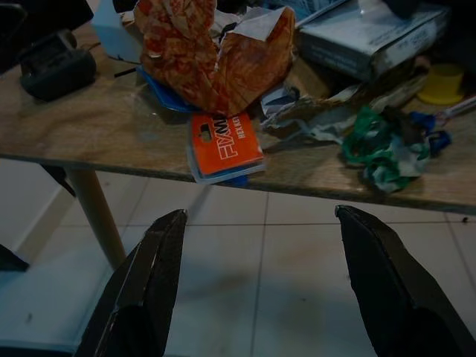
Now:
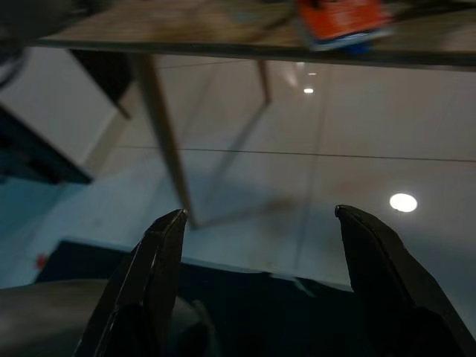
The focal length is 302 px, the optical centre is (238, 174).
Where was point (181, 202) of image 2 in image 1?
hidden
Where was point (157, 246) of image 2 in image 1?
on the gripper
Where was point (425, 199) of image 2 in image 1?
hidden
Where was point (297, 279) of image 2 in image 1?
out of view
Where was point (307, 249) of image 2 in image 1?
[262, 327]
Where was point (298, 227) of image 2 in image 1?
[252, 303]
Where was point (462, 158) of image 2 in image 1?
[396, 219]
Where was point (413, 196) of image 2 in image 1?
hidden
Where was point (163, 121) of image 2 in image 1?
[98, 211]
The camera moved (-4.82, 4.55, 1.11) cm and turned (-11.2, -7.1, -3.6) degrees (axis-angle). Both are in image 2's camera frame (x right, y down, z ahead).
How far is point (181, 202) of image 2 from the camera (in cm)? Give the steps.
Same point in image 1: hidden, so can't triangulate
Estimated depth ≈ 75.0 cm
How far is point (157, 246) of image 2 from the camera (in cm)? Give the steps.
Same point in image 1: it moves with the camera, so can't triangulate
Estimated depth ≈ 8.4 cm
